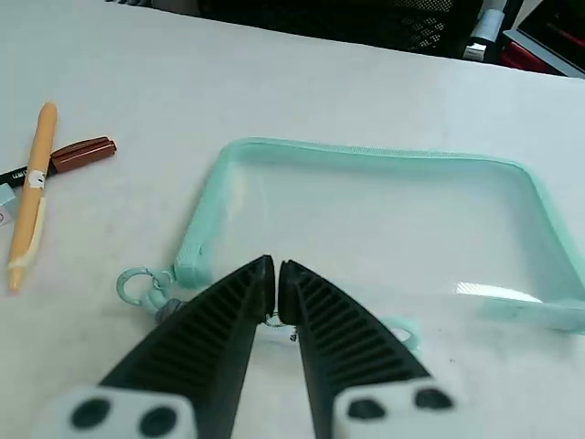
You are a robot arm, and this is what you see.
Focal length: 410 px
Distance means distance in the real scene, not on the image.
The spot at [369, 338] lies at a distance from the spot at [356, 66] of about 34 cm.
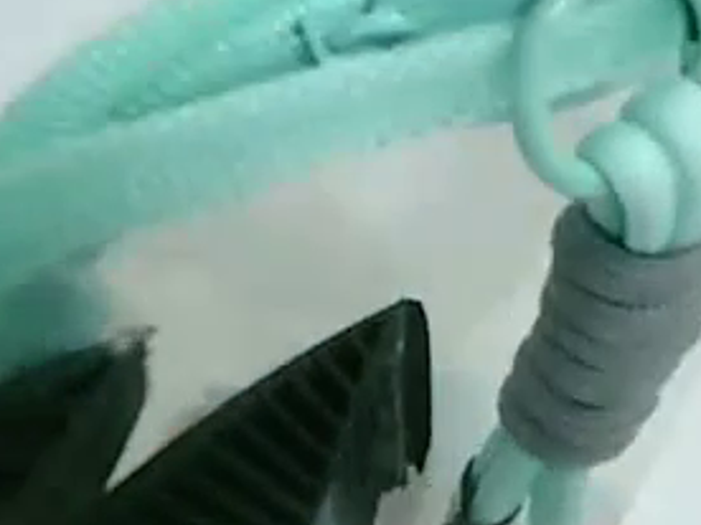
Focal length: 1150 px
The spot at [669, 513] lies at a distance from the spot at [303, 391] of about 22 cm.
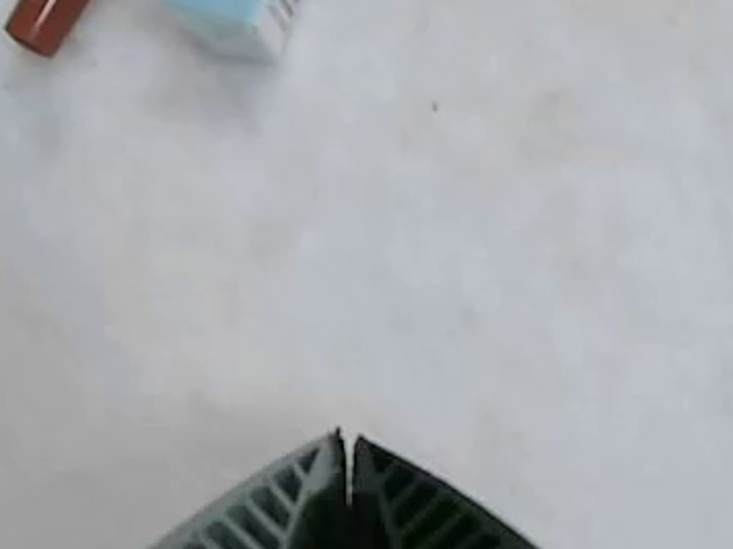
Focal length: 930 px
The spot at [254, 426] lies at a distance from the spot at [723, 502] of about 8 cm.
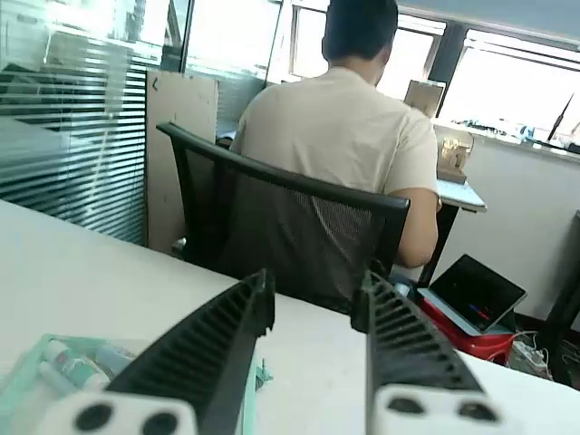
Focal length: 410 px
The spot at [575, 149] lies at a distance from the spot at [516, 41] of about 64 cm.
